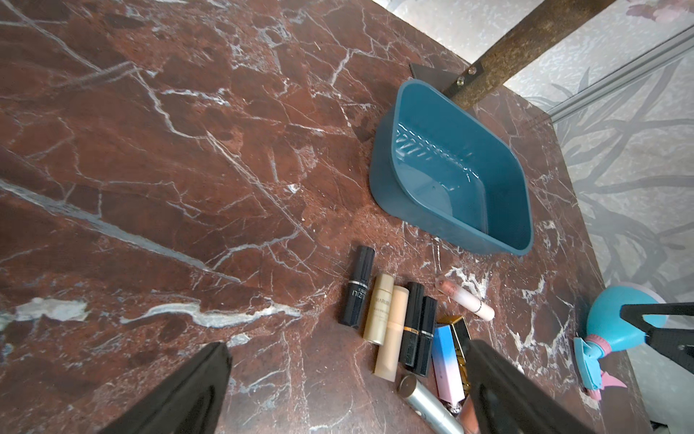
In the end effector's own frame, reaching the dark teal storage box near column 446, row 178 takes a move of 15.8 cm right, 3.5 cm down and 30.0 cm forward.
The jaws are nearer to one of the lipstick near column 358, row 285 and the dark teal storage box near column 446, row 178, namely the lipstick.
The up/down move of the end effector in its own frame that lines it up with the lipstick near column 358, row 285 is 7.7 cm down.
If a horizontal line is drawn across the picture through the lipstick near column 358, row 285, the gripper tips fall below it.
